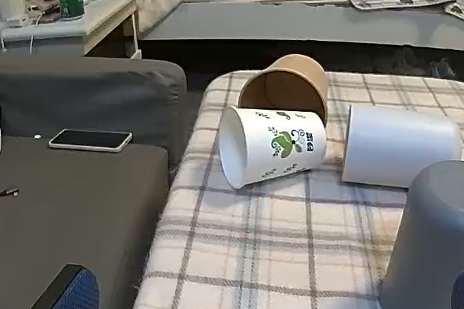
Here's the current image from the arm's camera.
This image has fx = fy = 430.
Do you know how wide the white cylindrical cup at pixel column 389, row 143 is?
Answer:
Approximately 6.7 cm.
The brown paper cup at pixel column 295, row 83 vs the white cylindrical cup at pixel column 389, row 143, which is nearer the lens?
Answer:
The white cylindrical cup.
